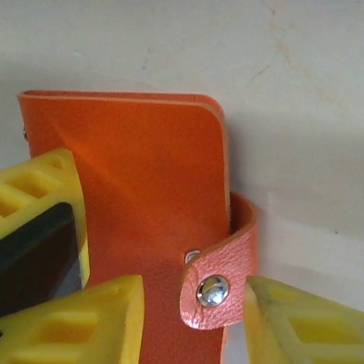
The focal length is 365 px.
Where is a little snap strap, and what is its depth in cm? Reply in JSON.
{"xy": [214, 288], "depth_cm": 10.4}
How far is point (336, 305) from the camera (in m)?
0.07
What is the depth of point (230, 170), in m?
0.11
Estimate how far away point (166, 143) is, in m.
0.10
